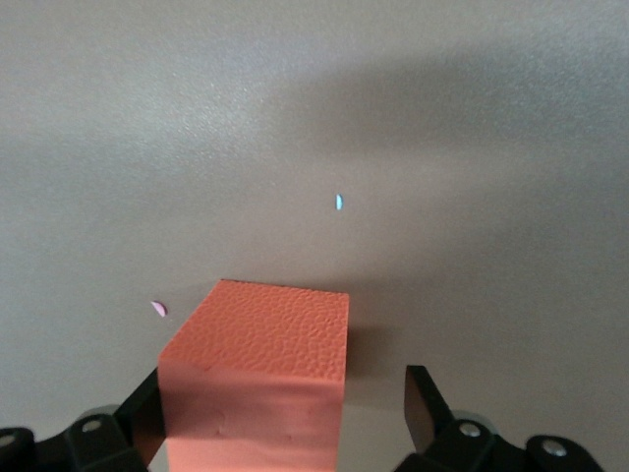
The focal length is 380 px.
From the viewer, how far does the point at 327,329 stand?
0.144 m

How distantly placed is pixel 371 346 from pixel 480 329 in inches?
1.97

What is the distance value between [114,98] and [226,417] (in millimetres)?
131

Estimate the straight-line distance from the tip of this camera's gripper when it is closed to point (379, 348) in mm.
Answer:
44

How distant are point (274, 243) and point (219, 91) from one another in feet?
0.215

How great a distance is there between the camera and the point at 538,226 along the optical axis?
0.155 metres

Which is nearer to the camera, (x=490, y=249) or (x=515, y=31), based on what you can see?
(x=515, y=31)

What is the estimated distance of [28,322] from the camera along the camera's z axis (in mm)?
193

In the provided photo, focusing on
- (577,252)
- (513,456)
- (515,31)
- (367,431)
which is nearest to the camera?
(513,456)

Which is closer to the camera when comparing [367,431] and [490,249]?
[490,249]

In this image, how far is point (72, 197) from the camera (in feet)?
0.554

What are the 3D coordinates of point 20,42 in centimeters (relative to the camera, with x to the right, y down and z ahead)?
(-11.8, -7.8, 15.0)

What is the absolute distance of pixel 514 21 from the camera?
133 millimetres

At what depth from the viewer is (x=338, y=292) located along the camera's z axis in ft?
0.566

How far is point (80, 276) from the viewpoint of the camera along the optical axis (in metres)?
0.182

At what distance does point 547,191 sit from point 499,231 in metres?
0.024

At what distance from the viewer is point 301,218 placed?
16.3 centimetres

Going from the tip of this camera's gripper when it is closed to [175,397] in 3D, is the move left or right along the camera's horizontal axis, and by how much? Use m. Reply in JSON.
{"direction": "left", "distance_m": 0.036}

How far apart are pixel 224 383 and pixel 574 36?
0.168 metres

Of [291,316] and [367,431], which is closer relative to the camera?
[291,316]

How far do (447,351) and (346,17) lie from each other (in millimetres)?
147

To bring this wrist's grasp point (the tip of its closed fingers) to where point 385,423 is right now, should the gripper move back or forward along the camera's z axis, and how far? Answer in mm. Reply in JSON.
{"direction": "forward", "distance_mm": 29}

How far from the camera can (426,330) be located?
0.175 meters

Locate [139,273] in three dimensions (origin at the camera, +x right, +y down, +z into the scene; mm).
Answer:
(-84, 16, 179)

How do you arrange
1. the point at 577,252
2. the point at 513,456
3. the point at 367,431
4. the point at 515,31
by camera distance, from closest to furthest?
the point at 513,456 < the point at 515,31 < the point at 577,252 < the point at 367,431

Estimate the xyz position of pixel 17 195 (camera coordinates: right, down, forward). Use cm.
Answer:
(-13.6, -2.0, 17.1)

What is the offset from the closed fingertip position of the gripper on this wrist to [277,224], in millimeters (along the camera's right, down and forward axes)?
(-7, -69, 1)
